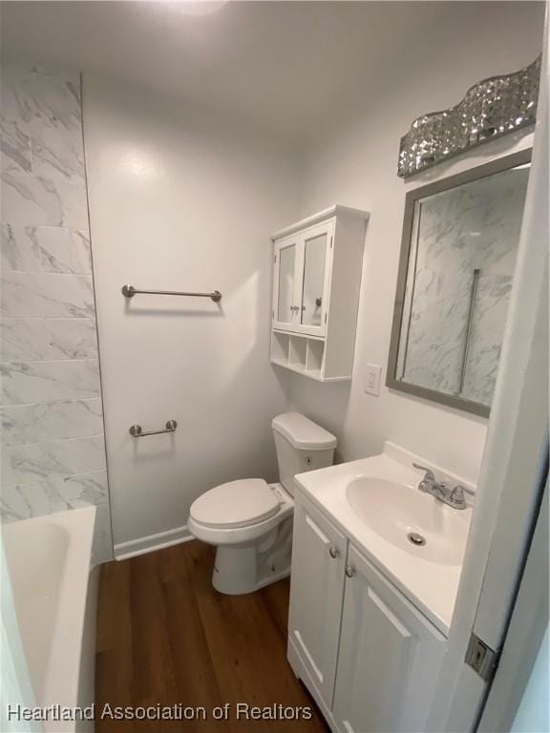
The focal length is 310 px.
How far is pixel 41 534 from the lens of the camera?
5.04 feet

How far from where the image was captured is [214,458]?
198 cm

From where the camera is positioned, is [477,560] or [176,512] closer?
[477,560]

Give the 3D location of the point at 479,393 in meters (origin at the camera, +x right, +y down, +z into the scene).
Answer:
(0.68, 0.09, 1.03)

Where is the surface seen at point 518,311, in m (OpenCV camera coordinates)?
(0.31, -0.07, 0.40)

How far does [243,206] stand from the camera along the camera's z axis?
5.88 feet

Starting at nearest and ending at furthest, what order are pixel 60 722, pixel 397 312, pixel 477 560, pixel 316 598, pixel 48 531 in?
1. pixel 477 560
2. pixel 60 722
3. pixel 316 598
4. pixel 397 312
5. pixel 48 531

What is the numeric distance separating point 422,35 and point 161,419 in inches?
79.5

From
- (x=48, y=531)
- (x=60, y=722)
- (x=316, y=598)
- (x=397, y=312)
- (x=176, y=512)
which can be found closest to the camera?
(x=60, y=722)

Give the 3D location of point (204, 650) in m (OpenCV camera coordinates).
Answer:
(-0.31, 1.24, 1.35)

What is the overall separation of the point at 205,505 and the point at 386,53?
2.10 m

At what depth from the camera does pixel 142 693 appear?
3.90 ft

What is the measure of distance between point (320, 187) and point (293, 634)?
2.16 metres

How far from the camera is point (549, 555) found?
373 millimetres

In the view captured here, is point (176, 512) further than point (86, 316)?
Yes

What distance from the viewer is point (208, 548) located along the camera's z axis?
6.28 feet

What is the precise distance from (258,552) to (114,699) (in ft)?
2.48

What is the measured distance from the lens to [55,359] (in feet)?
4.86

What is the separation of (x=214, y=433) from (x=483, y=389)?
1.46 meters

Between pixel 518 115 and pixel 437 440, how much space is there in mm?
1033

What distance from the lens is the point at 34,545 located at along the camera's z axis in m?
1.52

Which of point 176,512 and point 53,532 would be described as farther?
point 176,512

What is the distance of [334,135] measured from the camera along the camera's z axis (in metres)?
1.60
